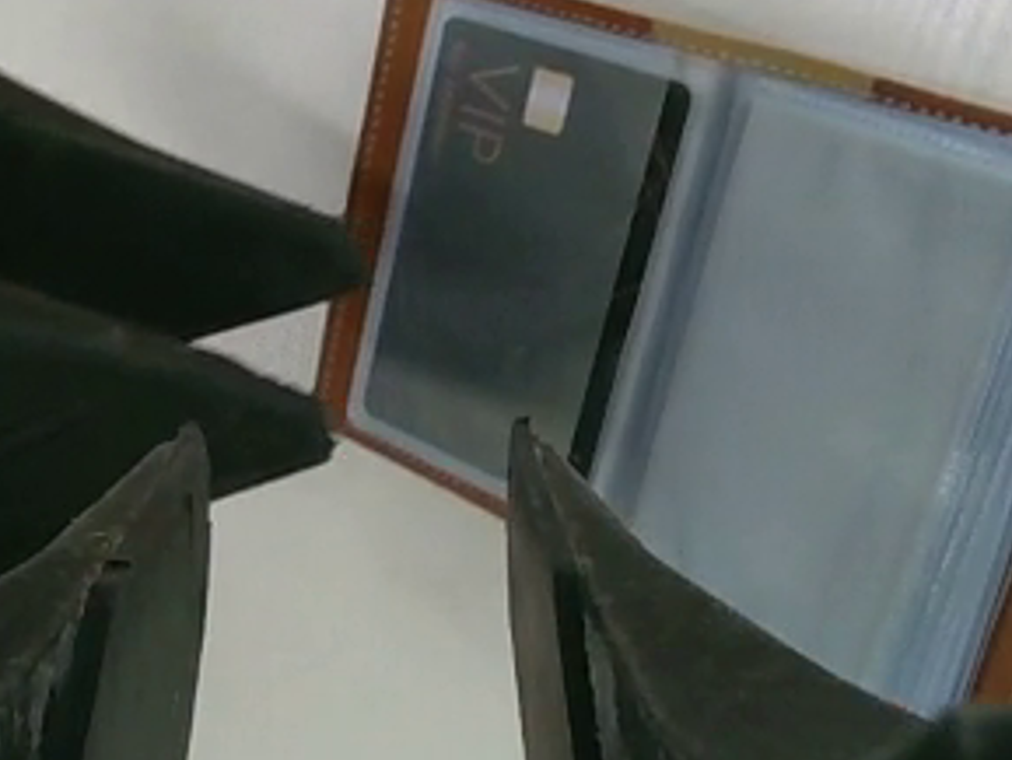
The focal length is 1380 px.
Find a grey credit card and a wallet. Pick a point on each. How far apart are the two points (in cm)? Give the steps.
Grey credit card: at (548, 145), depth ≈ 26.5 cm
Wallet: at (849, 327), depth ≈ 22.5 cm
Gap across the image ≈ 5.7 cm
Depth gap = 26.5 − 22.5 = 4.0 cm
Total distance = √(gap across the image² + depth gap²) = √(5.7² + 4.0²) = 7.0 cm
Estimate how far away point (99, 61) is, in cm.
38.9
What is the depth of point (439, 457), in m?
0.29
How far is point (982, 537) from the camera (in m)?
0.21
